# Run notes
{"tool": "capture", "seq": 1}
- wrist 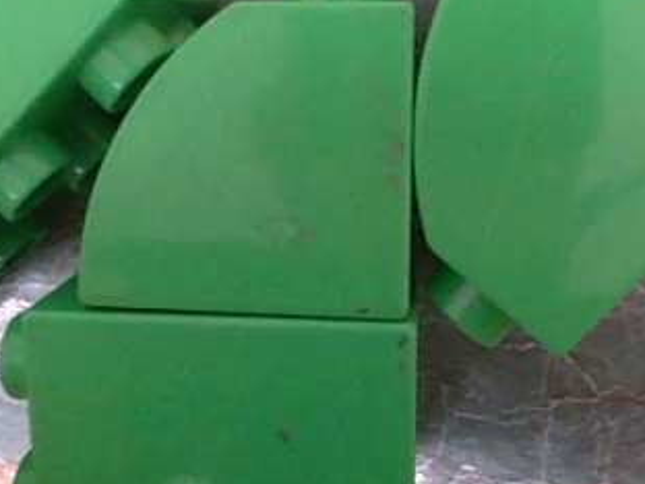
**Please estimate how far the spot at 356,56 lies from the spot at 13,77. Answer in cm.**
3.2 cm

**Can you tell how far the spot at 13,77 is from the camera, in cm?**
7.3 cm

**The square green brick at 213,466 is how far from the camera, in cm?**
8.0 cm

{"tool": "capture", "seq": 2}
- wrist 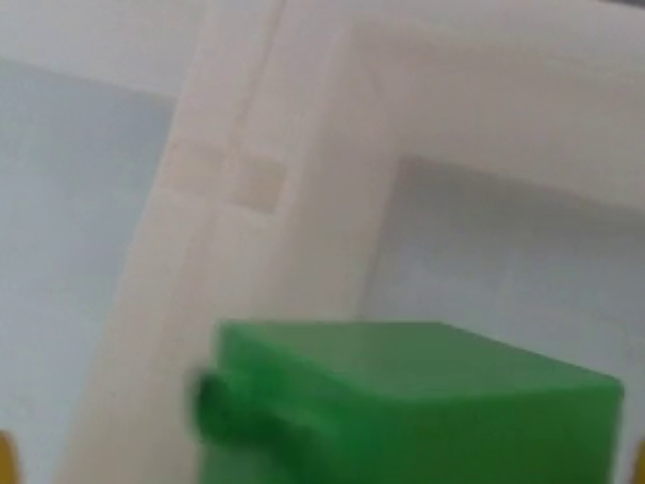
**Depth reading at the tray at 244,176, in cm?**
10.8 cm

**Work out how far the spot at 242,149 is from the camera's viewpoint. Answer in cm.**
10.8 cm

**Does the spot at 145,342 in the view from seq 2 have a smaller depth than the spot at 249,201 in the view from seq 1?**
no

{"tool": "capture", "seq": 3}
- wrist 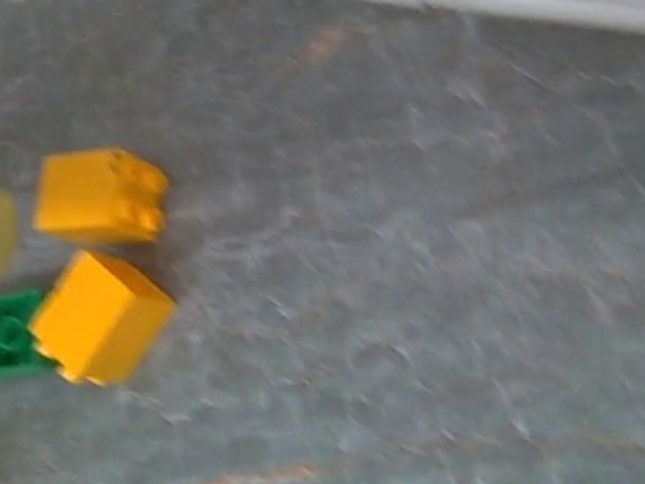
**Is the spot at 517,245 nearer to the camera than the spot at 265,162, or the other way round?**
the spot at 517,245

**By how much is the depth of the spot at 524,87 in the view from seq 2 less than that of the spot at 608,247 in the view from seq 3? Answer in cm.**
15.8 cm

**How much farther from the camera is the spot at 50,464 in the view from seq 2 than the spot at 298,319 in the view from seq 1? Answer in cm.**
11.4 cm

